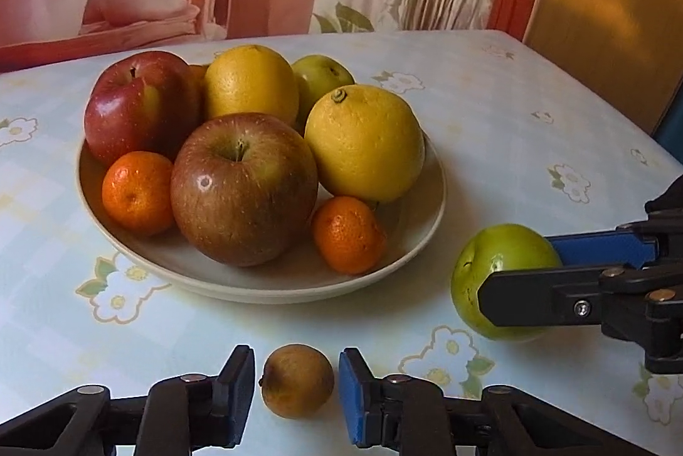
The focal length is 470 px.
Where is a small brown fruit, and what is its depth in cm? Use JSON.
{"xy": [296, 380], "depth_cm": 15.4}
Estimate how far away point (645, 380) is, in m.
0.198
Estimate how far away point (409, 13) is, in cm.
57.8
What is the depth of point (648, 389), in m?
0.194
